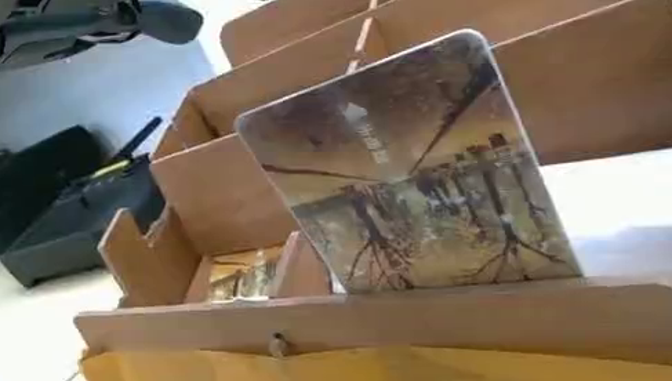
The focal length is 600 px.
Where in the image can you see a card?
(411, 176)

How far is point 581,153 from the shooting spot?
18.6cm

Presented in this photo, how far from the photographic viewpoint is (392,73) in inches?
4.09

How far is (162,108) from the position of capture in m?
0.819

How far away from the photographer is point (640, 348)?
0.114m

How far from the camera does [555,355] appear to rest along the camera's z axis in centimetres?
12.2
